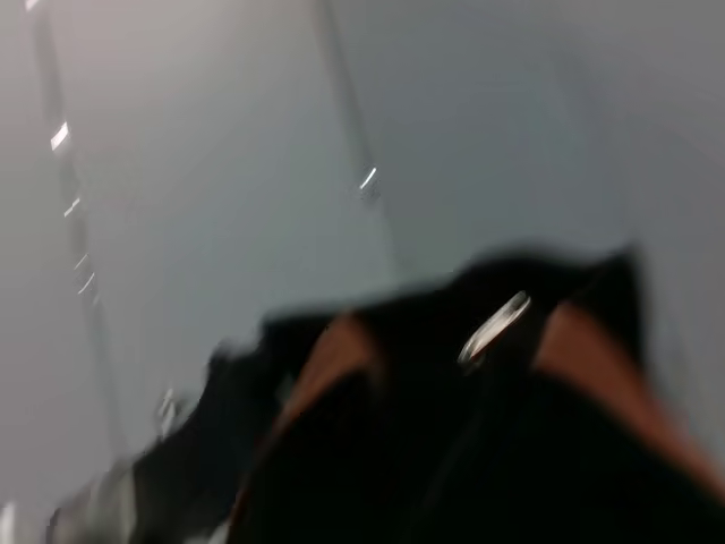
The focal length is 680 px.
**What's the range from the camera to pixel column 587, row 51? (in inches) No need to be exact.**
26 in

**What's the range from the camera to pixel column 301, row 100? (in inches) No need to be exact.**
40 in

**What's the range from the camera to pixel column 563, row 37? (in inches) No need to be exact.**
27 in

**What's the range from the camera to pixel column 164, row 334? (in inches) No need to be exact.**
33 in

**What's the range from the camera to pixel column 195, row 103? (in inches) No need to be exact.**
37 in

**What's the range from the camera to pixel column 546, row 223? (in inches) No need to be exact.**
29 in

